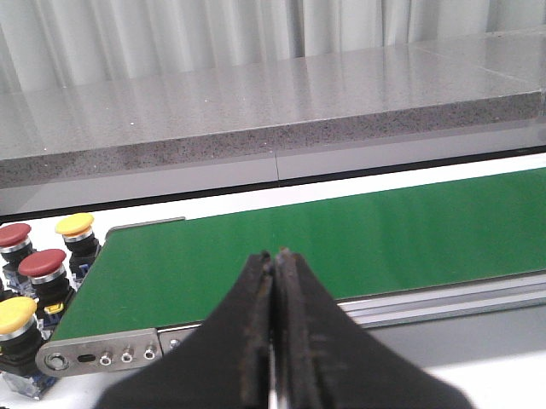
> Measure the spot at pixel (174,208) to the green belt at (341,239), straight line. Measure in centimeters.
32.1 cm
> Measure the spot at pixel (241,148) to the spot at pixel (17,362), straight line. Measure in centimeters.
36.2 cm
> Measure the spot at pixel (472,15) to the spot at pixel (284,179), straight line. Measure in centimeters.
88.2 cm
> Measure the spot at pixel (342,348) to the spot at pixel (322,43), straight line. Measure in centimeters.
118.0 cm
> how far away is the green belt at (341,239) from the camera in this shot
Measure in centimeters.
34.7 cm
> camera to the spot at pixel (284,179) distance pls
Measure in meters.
0.627 m
